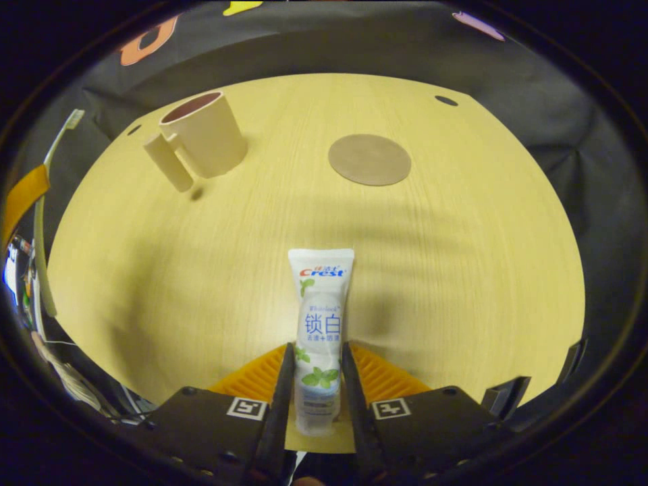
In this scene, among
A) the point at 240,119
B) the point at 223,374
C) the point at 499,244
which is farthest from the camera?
the point at 240,119

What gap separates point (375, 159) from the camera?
0.687 ft

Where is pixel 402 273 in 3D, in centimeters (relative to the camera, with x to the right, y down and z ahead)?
(6.1, 2.6, 15.9)

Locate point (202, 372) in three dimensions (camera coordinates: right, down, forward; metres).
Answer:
(-0.101, 0.121, 0.127)

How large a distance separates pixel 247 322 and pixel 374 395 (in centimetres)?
11.1

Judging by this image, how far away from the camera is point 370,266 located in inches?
6.38

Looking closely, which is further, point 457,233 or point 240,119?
point 240,119

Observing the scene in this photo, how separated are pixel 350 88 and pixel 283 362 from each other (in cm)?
46.1

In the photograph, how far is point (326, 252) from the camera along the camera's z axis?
0.160m

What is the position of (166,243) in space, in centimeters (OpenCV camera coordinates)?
(-16.0, -0.1, 17.8)

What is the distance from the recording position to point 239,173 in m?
0.209

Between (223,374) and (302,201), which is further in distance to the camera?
(302,201)

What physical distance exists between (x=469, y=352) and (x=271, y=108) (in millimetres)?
425

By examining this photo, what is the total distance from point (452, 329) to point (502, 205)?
0.569 feet

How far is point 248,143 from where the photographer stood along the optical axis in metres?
0.232

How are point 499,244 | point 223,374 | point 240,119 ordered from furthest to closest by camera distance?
point 240,119 > point 499,244 > point 223,374

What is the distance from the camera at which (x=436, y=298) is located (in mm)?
149

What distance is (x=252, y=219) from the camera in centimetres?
18.3

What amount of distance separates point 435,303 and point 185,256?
22.1cm

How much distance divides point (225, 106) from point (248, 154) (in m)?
0.077

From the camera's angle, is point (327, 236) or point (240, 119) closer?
point (327, 236)

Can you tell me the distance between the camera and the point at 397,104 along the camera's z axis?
0.896 feet

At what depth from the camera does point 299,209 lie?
0.186m
